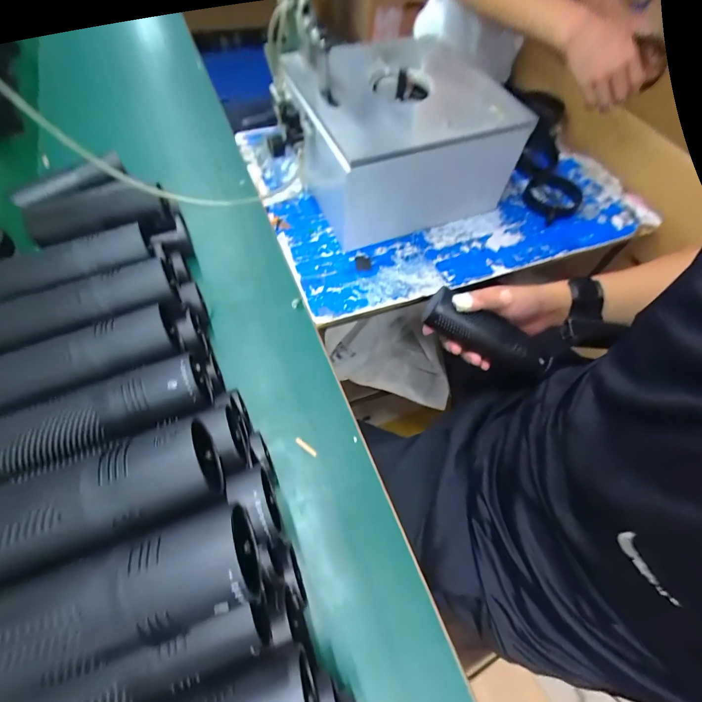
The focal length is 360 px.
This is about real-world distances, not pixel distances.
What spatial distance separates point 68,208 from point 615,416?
688 millimetres

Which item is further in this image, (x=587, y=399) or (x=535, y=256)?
(x=535, y=256)

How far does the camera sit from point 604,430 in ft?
0.954

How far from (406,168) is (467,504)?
464 mm

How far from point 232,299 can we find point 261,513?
1.206 feet

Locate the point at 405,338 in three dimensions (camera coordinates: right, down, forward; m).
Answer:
(0.138, -0.032, 0.912)

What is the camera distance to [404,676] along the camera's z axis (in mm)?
339

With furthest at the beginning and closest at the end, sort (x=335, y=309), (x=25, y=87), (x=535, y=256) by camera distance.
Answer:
1. (x=25, y=87)
2. (x=535, y=256)
3. (x=335, y=309)

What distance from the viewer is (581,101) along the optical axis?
74.7 cm

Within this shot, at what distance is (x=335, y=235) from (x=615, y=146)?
0.637 metres

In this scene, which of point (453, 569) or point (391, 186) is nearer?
point (453, 569)

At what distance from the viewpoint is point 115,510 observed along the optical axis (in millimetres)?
205

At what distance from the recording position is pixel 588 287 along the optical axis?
1.440 feet

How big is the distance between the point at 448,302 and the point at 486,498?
224 mm

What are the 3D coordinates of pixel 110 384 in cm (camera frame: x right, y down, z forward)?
(-19.4, 2.7, 29.2)

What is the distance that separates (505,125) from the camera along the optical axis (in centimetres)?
53.8

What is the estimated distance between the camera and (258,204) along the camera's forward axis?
519 millimetres

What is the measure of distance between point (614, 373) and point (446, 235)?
389 millimetres

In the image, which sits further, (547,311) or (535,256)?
(535,256)

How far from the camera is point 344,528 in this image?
15.78 inches

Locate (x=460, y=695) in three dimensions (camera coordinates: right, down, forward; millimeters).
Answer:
(101, 318, 334)

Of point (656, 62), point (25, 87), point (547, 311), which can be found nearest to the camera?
point (547, 311)

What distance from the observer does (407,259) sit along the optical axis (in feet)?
1.981
